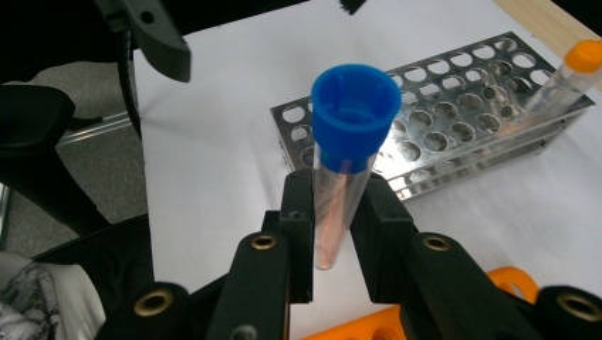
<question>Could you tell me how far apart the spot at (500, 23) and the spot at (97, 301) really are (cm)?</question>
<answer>62.6 cm</answer>
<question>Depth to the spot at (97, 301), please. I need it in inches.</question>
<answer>14.7 in</answer>
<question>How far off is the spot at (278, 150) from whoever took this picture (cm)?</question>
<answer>33.8 cm</answer>
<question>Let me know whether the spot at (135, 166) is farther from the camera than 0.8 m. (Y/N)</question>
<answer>Y</answer>
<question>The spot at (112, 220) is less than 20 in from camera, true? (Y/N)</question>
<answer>N</answer>
